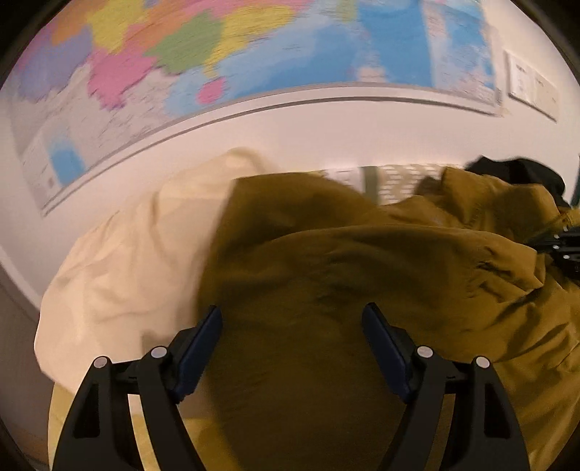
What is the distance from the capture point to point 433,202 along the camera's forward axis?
224mm

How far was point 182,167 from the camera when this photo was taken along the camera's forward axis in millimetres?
268

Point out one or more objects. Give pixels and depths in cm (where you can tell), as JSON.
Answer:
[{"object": "colourful map", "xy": [254, 54]}, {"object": "cream cloth", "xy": [138, 261], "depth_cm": 14.8}, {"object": "large mustard-brown jacket", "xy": [326, 275]}]

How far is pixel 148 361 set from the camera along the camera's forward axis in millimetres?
63

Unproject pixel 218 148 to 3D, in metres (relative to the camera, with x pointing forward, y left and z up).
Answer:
(0.254, 0.091, 0.125)

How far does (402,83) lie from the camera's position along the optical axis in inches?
7.58

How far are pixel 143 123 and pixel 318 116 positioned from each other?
0.750 feet

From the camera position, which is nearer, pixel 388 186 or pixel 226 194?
pixel 226 194

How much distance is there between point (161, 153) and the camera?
9.82 inches

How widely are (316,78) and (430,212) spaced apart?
0.194 meters

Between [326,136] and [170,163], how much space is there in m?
0.212

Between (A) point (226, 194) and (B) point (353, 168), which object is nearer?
(A) point (226, 194)

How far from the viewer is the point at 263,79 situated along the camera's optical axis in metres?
0.198

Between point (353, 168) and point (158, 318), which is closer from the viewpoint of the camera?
point (158, 318)

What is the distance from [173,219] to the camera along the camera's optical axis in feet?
0.583

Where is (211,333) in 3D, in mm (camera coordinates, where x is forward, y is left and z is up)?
(101, 39, -44)

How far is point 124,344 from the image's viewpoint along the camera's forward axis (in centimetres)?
10.6

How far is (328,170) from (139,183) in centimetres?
28.1
